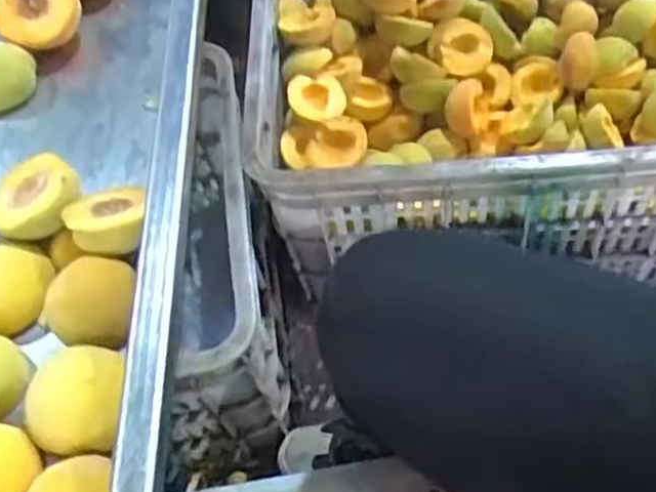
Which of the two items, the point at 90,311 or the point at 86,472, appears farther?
the point at 90,311

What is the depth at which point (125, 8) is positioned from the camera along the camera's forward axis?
0.612 meters

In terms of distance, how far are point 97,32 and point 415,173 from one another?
28.7cm

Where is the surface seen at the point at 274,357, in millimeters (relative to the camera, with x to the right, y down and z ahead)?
(-50, 105, 729)

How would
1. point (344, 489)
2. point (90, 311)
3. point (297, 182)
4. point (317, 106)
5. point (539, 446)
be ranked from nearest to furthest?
point (539, 446) → point (90, 311) → point (344, 489) → point (297, 182) → point (317, 106)

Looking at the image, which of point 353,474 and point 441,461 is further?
point 353,474

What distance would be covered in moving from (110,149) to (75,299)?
145 mm

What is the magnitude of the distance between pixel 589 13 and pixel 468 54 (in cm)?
17.9

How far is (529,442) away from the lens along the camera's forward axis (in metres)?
0.380

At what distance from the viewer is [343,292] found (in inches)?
15.91

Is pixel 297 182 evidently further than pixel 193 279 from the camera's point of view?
No

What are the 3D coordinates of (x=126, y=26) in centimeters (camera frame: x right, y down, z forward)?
(-15.6, -17.2, 60.3)

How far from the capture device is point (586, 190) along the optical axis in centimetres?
71.5

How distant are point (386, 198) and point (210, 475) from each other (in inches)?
13.72

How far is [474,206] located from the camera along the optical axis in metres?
0.744

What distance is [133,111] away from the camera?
0.558 m

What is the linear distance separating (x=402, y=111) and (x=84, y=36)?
14.70 inches

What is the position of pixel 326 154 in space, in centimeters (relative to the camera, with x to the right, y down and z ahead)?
(-0.1, -9.5, 78.4)

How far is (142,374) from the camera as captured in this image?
396 millimetres

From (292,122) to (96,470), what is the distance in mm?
495

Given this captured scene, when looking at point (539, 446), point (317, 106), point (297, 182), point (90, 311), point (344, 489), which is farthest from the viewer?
point (317, 106)

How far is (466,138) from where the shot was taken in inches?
32.88

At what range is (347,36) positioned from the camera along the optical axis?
86.9 cm
